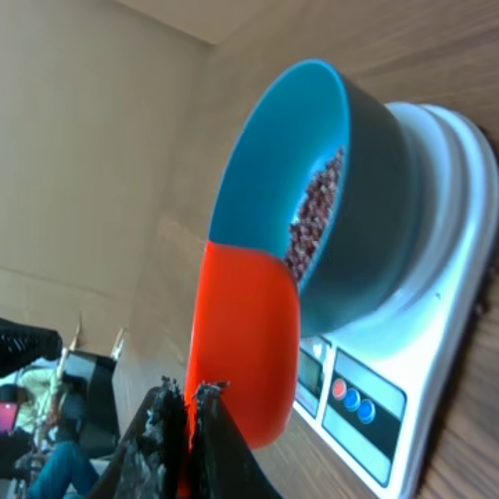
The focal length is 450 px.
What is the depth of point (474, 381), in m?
0.222
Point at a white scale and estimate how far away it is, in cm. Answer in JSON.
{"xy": [373, 366], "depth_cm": 25.8}
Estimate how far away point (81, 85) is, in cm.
96.3
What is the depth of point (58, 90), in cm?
95.7
